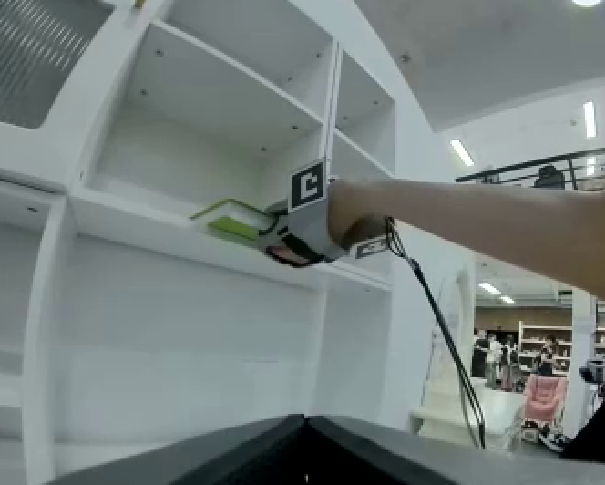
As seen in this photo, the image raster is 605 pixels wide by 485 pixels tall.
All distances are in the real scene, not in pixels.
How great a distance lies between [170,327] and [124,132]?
1.445 ft

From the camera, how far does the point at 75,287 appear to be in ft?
1.454

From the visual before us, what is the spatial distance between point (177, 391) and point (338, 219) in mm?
530

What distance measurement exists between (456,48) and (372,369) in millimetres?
5046

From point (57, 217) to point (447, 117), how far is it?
5.001 metres

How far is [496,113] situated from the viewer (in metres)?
3.825

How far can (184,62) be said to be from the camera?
453 mm

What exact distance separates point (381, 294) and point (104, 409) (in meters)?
0.705

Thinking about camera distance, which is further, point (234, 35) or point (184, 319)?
point (234, 35)

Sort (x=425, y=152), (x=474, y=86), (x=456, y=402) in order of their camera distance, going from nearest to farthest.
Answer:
(x=456, y=402) < (x=425, y=152) < (x=474, y=86)

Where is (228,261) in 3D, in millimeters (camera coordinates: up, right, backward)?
(-39, -159, -581)

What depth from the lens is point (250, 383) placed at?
0.646 metres

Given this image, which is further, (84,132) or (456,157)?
(456,157)

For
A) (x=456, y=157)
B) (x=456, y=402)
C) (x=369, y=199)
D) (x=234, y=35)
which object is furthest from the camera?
(x=456, y=157)

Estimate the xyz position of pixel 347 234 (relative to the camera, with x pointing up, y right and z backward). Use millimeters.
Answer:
(10, 50, -311)

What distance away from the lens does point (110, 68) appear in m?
0.316

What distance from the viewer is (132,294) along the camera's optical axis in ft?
1.683

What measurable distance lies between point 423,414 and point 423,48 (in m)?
4.887

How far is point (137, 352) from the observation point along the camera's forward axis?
0.496 m

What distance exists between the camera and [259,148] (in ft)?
2.303

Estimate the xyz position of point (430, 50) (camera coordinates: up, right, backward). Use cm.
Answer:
(308.4, 196.5, -374.9)

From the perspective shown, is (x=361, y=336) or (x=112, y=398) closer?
(x=112, y=398)

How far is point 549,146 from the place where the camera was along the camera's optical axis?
391.2cm
